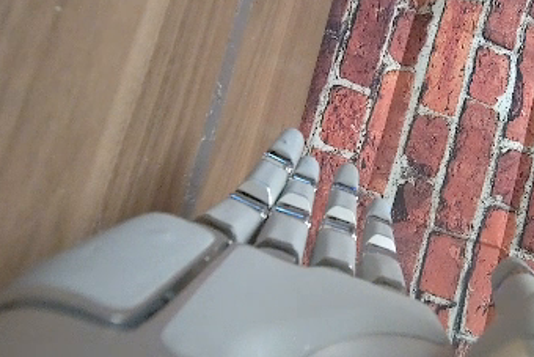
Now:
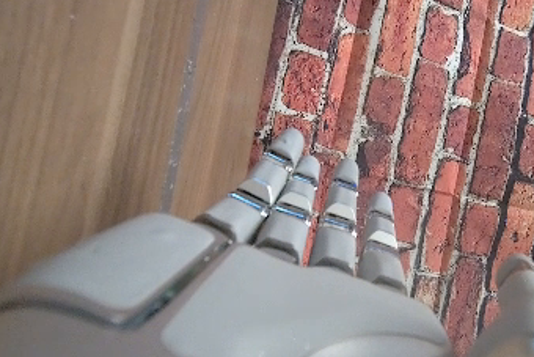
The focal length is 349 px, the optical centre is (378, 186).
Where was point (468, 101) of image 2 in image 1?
[520, 145]
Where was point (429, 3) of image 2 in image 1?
[479, 42]
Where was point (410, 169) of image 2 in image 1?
[453, 216]
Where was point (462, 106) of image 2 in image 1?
[513, 150]
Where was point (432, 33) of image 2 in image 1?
[482, 73]
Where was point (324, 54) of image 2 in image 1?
[366, 90]
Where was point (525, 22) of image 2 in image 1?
out of view
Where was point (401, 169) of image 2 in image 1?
[443, 215]
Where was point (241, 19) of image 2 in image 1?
[282, 48]
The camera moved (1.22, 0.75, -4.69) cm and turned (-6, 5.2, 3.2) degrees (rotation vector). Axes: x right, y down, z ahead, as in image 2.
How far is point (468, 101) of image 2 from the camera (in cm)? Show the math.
In image 1: (520, 145)
Lens distortion: small, but non-square pixels can throw off triangulation
Estimated depth ≈ 60.2 cm
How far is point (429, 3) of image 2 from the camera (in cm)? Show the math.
In image 1: (479, 42)
Lens distortion: small, but non-square pixels can throw off triangulation
Estimated depth ≈ 58.3 cm
